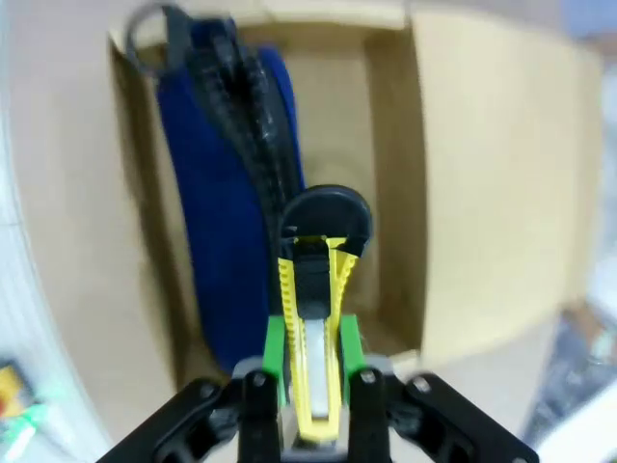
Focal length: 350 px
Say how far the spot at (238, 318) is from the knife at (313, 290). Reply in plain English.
I'd say 10.0 centimetres.
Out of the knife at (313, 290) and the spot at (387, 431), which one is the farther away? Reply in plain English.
The knife at (313, 290) is farther.
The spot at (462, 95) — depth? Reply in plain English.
20.0 centimetres, roughly.
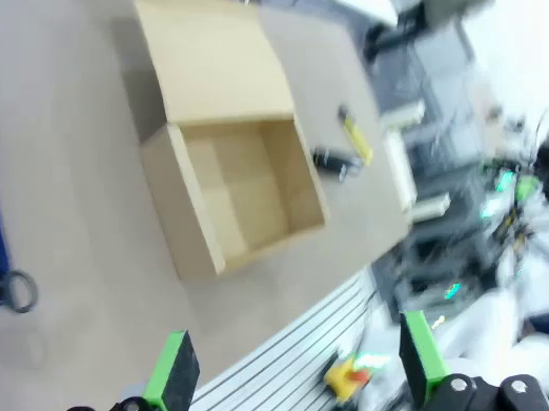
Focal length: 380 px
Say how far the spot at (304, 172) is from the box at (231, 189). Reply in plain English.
I'd say 11.8 centimetres.
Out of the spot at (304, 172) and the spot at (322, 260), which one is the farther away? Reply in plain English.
The spot at (322, 260) is farther.
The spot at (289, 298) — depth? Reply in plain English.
62.7 centimetres, roughly.
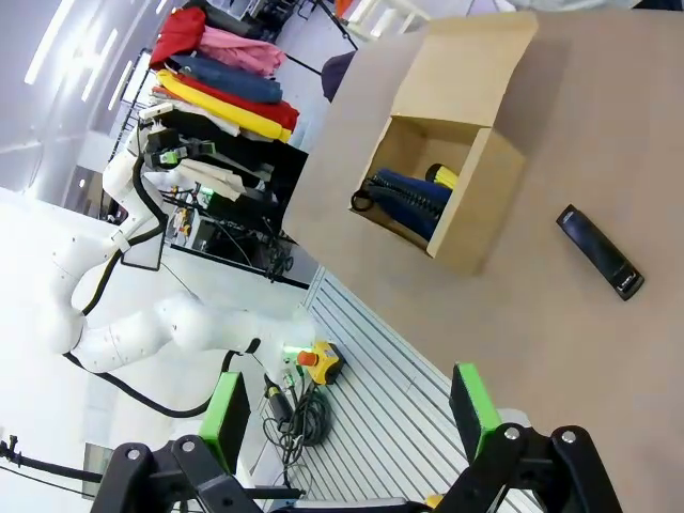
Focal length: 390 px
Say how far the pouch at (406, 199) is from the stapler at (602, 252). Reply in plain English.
I'd say 27.5 centimetres.
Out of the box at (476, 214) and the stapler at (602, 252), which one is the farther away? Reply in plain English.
The box is farther.
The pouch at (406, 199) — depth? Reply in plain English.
52.5 centimetres, roughly.
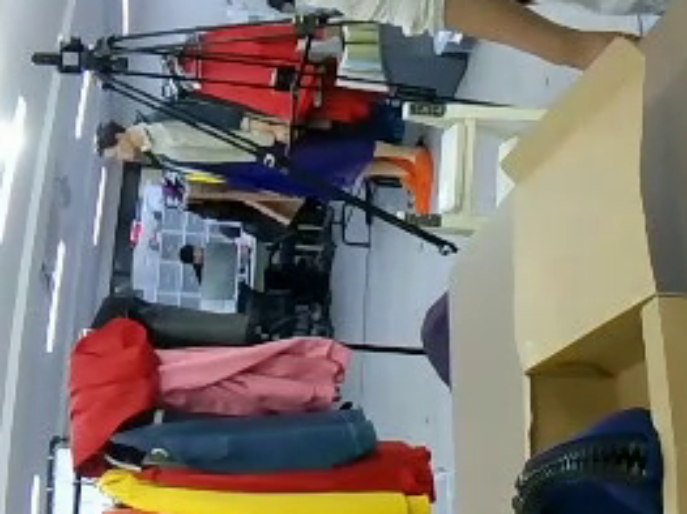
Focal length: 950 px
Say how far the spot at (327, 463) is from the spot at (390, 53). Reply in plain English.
I'd say 237.9 centimetres.
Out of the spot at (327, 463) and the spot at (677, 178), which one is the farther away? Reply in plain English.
The spot at (327, 463) is farther.
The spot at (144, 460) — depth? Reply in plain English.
215.4 centimetres, roughly.
